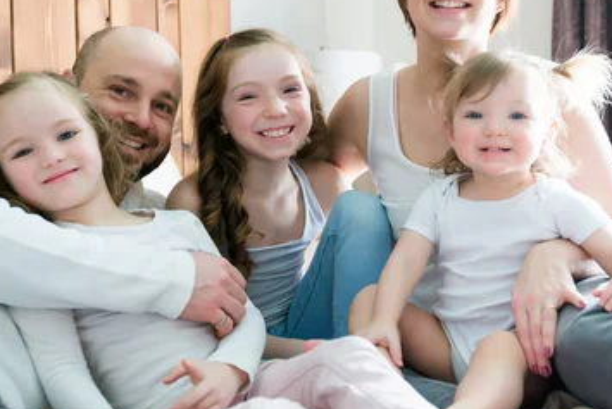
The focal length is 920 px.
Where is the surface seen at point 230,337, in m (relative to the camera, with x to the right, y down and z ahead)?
(-0.11, 0.19, 1.33)

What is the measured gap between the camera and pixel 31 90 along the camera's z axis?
145cm

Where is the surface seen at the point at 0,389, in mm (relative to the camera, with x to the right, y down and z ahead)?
(-391, 236, 1193)

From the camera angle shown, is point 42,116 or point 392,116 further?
point 392,116

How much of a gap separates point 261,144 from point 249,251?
204mm

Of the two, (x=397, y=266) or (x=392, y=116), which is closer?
(x=397, y=266)

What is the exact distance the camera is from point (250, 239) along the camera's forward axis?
1.77m

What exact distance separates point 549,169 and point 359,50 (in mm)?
2502

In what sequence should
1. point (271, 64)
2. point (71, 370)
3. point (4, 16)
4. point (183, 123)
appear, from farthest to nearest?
point (183, 123) > point (4, 16) > point (271, 64) > point (71, 370)

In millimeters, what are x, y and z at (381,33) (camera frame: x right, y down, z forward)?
(347, -781, 4208)

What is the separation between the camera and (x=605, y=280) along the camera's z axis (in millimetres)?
1386

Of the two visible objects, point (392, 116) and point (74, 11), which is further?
point (74, 11)

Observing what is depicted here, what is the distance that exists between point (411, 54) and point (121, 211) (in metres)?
2.78

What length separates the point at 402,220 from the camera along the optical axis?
1727mm

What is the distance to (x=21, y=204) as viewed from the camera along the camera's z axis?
4.69 feet

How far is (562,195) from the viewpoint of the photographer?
1.46m

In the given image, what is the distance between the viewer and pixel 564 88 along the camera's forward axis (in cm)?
164

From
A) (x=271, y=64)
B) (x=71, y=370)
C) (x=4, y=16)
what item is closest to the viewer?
(x=71, y=370)

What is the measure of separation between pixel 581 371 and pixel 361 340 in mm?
316

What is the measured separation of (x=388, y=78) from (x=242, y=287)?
0.71 m

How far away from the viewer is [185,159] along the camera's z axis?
325 centimetres

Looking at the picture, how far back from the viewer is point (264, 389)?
3.92 ft

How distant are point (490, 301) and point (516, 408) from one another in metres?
0.27
